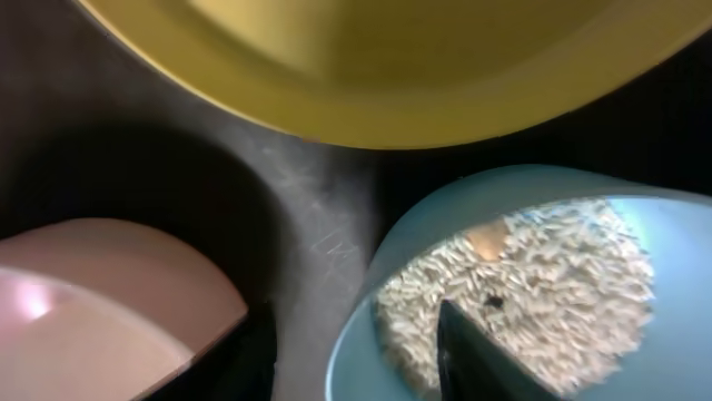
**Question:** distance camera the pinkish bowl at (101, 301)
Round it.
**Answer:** about 9cm

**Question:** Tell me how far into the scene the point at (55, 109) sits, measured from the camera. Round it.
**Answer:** about 12cm

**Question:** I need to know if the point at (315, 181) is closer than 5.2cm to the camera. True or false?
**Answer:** false

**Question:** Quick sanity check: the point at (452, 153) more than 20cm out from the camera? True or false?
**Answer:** false

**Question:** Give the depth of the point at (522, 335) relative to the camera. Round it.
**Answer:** about 13cm

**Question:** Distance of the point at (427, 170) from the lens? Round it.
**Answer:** about 12cm

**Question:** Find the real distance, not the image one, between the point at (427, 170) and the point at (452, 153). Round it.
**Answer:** about 1cm

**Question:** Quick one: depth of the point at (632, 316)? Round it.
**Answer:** about 13cm

